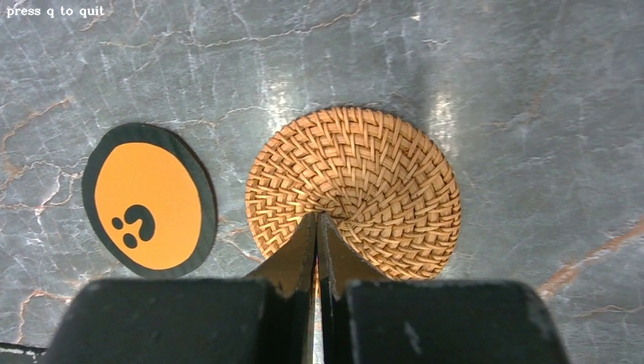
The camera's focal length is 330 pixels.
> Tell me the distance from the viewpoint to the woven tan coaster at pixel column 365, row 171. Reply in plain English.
I'd estimate 0.142 m.
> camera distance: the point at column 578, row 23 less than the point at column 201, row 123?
yep
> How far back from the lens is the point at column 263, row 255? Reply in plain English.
0.174 m or so.
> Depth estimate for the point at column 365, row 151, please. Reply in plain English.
0.141 m, roughly.
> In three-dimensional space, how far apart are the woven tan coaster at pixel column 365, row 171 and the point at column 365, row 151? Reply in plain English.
About 0.009 m, straight-line.
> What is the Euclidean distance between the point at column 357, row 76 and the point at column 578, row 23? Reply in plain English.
I'd say 0.080 m.
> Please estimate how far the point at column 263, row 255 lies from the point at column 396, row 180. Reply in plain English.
Approximately 0.081 m.
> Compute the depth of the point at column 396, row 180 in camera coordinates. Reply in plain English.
The camera is 0.140 m from the point at column 396, row 180.
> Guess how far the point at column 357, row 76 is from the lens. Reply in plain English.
The camera is 0.137 m from the point at column 357, row 76.
